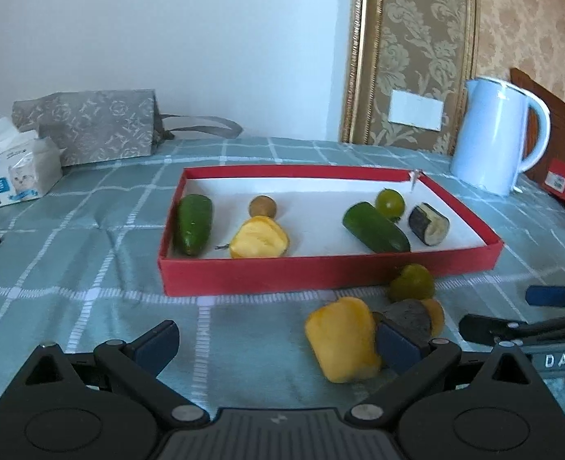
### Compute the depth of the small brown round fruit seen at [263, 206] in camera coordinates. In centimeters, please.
29.5 centimeters.

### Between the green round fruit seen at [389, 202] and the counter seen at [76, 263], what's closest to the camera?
The counter sits closer.

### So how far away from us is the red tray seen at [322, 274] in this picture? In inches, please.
Somewhere near 8.6 inches.

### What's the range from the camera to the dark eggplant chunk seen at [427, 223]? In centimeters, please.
Maybe 28.6 centimeters.

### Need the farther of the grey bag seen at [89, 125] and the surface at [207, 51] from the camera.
My answer is the surface at [207, 51].

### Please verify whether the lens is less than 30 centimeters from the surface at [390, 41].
no

